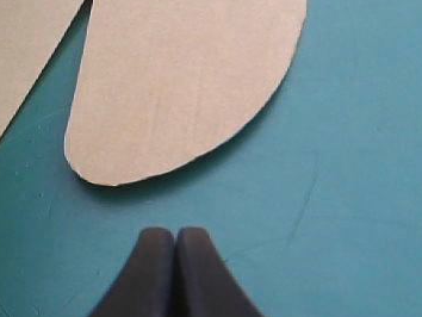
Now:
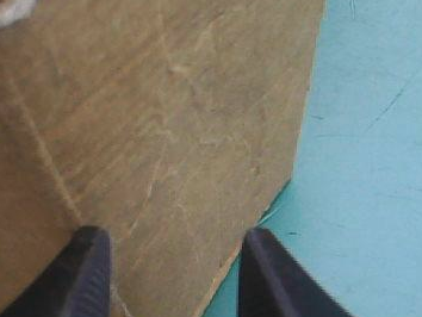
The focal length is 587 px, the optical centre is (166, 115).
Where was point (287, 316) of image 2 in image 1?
on the gripper
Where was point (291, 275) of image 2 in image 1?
on the gripper
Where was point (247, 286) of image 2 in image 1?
on the gripper
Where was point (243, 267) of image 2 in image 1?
on the gripper
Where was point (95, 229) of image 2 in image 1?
on the gripper
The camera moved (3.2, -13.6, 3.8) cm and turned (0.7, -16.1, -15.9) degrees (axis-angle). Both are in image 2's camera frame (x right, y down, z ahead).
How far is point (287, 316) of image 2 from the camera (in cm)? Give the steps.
Same point in image 1: it moves with the camera, so can't triangulate
Depth by eye ≈ 8.5 cm
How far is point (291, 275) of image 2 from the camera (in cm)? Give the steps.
Same point in image 1: it moves with the camera, so can't triangulate
Depth by eye ≈ 9.8 cm
